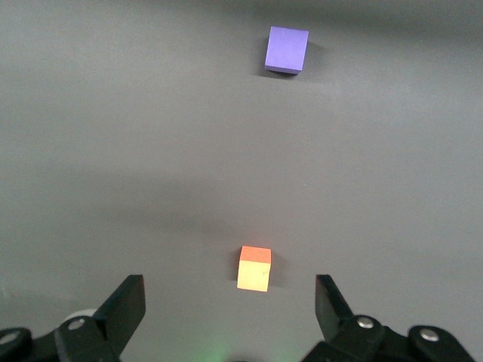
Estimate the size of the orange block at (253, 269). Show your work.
Actual size ≈ 8.5 cm
Edge pixels: (251, 290), (257, 247)
Size in pixels = √((257 − 251)² + (290 − 247)²) = 43 px
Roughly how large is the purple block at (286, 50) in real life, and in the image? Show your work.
Actual size ≈ 5.9 cm
Edge pixels: (268, 47), (304, 53)
Size in pixels = √((304 − 268)² + (53 − 47)²) = 36 px
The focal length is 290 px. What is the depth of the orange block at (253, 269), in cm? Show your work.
Distance from the camera = focal length × actual size / size in pixels = 290 × 8.5 / 43 = 57.3 cm
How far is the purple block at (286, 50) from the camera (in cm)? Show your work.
Distance from the camera = focal length × actual size / size in pixels = 290 × 5.9 / 36 = 47.5 cm
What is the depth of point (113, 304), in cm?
12.2
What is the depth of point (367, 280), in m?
0.617
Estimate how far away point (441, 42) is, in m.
0.503
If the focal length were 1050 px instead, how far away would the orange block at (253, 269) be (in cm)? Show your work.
Distance from the camera = focal length × actual size / size in pixels = 1050 × 8.5 / 43 = 207.6 cm
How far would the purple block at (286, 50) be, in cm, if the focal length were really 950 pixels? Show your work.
Distance from the camera = focal length × actual size / size in pixels = 950 × 5.9 / 36 = 155.7 cm
